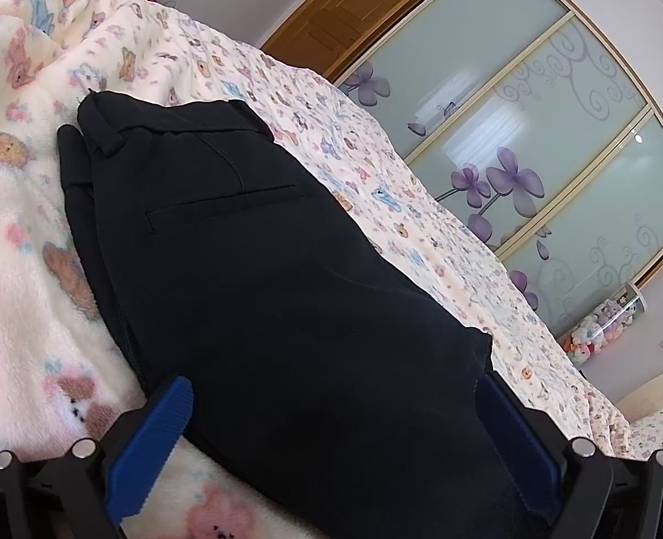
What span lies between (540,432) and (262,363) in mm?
101

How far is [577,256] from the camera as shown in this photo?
1894mm

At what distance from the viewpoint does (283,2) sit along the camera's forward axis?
7.771 feet

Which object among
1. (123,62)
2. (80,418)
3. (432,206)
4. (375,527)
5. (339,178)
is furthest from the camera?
(432,206)

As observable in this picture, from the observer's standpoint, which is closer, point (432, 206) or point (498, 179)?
point (432, 206)

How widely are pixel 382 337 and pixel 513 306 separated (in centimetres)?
103.7

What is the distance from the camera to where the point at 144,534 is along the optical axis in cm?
6.5

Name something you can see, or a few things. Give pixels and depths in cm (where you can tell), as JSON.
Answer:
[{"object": "dark pants", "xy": [281, 280], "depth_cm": 15.8}, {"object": "bed", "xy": [448, 229]}]

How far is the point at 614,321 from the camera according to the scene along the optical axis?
162.6cm

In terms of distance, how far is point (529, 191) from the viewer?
6.294ft

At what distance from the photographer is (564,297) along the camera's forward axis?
198.7 cm

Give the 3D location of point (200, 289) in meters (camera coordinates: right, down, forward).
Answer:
(-0.052, 0.008, 0.130)

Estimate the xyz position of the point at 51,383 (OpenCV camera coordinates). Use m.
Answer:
(-0.087, 0.034, 0.075)

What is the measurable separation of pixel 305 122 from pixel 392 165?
1.451 feet

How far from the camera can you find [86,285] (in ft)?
0.35

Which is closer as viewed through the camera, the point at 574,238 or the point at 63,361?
the point at 63,361

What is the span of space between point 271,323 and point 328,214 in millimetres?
110

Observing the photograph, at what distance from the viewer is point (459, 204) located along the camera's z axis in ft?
6.87
